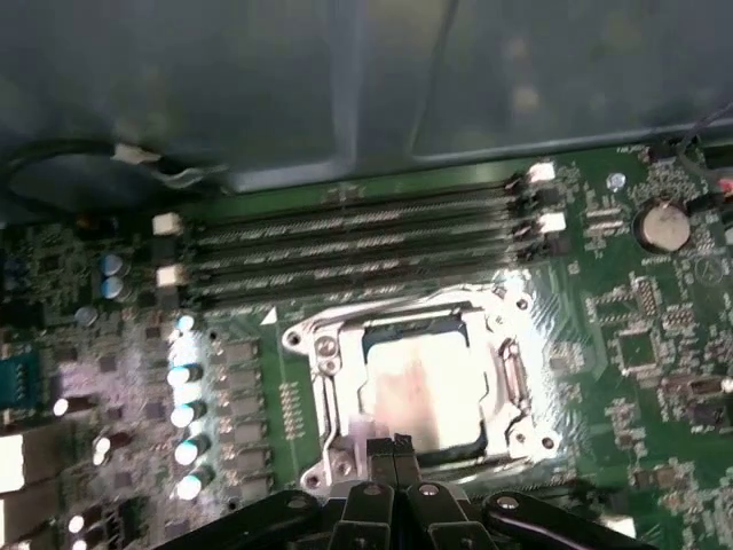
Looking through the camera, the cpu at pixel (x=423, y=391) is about 6.9 in away.
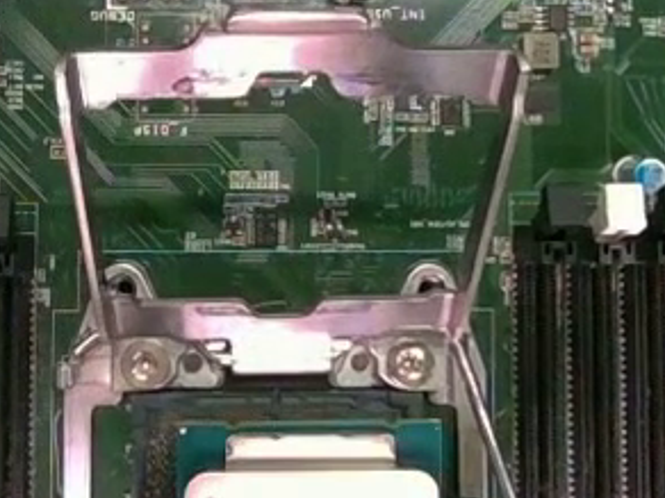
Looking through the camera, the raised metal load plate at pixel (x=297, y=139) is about 6.5 in away.
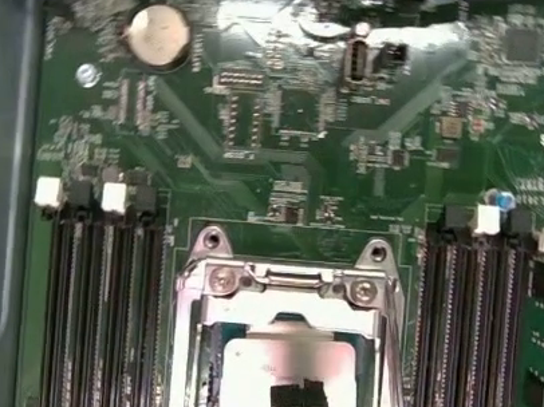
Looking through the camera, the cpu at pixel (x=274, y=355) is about 6.8 in away.
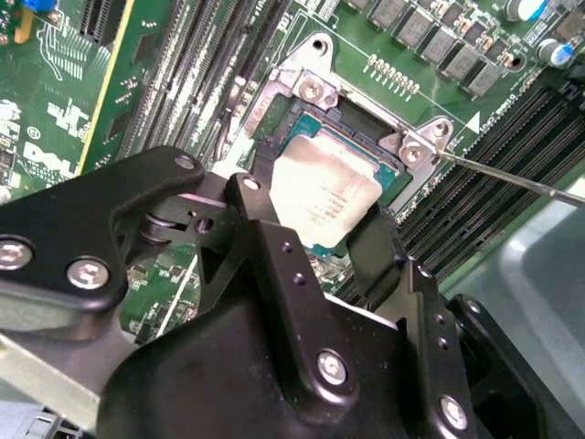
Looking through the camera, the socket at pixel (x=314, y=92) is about 5.1 in away.
